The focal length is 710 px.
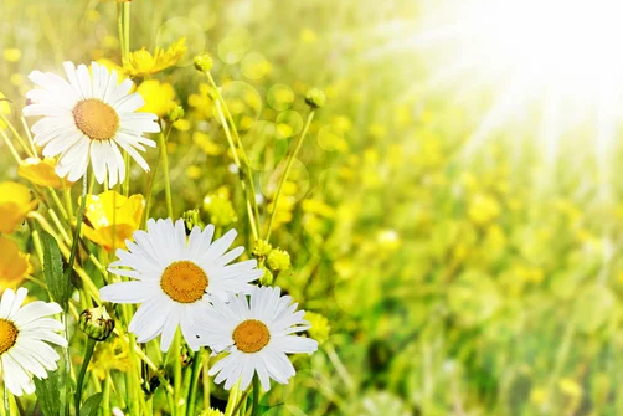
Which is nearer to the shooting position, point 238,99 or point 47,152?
point 47,152

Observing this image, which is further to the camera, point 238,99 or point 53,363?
point 238,99

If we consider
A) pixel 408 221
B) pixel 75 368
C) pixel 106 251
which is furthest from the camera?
pixel 408 221

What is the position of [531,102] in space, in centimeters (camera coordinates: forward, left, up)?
(211, -66, 31)

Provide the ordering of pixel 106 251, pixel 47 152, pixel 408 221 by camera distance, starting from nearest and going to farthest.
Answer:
pixel 47 152 → pixel 106 251 → pixel 408 221

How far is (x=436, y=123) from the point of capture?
73.7 inches

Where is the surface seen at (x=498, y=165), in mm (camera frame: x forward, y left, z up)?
(1771, -466, 106)

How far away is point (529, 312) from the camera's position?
1.25 metres

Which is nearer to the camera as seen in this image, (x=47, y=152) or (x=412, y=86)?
(x=47, y=152)

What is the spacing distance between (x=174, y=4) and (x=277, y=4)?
2.82 ft

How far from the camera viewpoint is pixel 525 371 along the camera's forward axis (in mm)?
1135

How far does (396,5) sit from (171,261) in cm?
235

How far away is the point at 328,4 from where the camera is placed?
2.36m

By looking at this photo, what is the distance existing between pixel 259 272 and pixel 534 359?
0.92 metres

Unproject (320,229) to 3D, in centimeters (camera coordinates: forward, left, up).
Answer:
(114, -1, -3)

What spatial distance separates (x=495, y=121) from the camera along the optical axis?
2008mm

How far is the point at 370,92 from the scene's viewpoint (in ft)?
6.40

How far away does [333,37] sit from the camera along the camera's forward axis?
210 centimetres

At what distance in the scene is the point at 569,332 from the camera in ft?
3.94

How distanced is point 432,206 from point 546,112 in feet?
2.53

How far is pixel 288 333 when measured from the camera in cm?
38

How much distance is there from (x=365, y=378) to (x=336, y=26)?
1.40 m

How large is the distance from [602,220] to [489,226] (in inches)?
12.0
